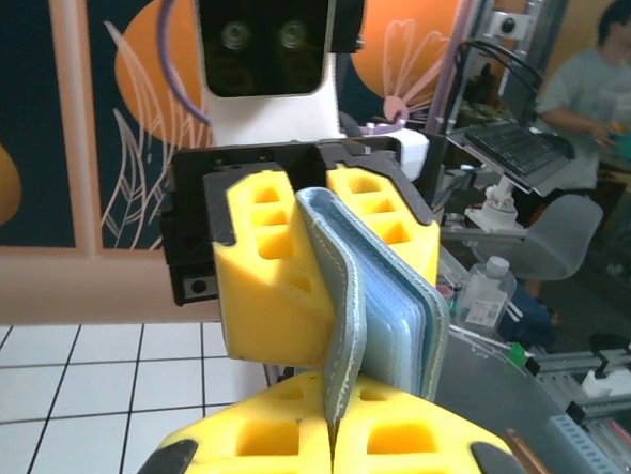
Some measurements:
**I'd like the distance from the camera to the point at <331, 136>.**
17.4 cm

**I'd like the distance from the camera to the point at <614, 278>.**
296.4 cm

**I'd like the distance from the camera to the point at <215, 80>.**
13.9 cm

